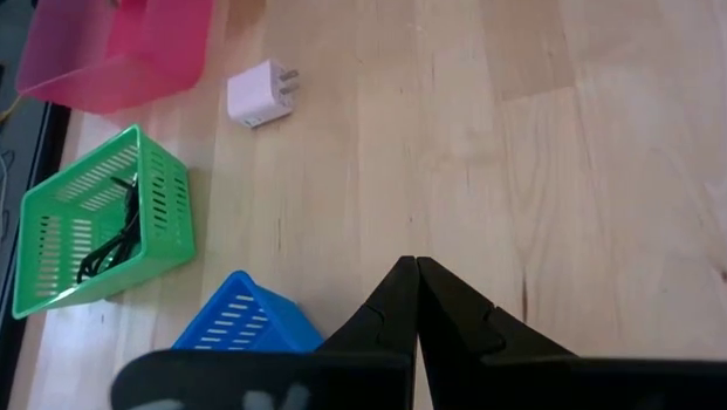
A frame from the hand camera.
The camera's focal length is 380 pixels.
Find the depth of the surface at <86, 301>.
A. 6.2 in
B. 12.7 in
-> B
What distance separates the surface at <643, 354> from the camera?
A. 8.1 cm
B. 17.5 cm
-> B
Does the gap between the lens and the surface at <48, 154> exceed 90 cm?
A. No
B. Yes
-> A
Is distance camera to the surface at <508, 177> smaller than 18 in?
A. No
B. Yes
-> B
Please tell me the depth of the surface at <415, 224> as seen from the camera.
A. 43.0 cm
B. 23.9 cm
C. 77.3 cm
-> B
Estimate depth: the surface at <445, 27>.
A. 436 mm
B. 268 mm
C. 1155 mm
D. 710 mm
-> B
